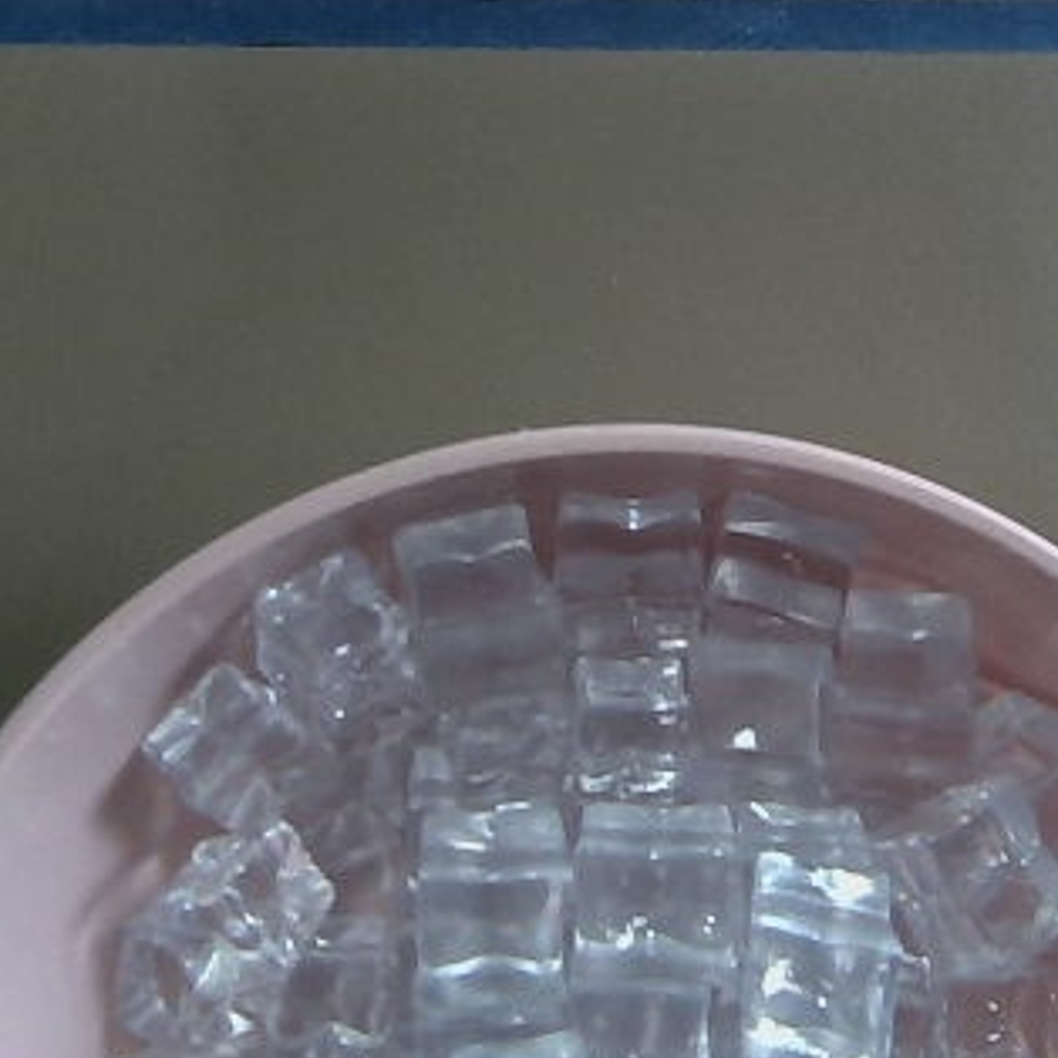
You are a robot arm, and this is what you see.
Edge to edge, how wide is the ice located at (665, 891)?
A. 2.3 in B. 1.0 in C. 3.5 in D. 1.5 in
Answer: B
